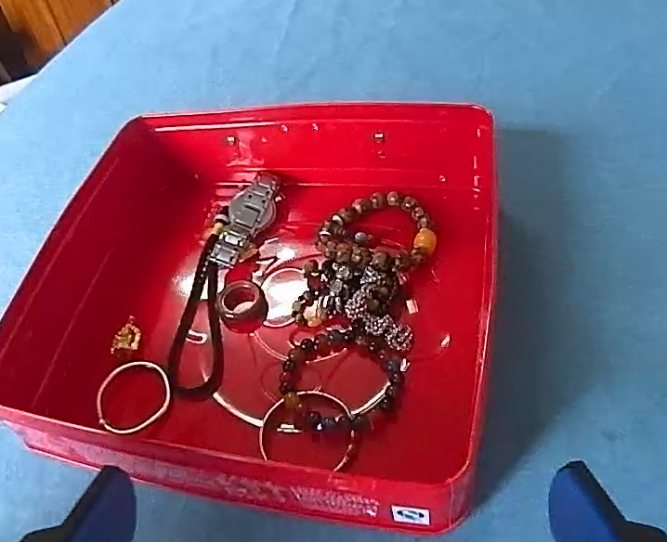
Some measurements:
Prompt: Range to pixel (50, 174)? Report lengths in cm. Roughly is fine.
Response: 48 cm from the camera.

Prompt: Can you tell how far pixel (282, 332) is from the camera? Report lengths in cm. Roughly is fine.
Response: Maybe 33 cm.

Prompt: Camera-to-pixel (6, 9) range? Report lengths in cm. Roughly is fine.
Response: I'd estimate 224 cm.

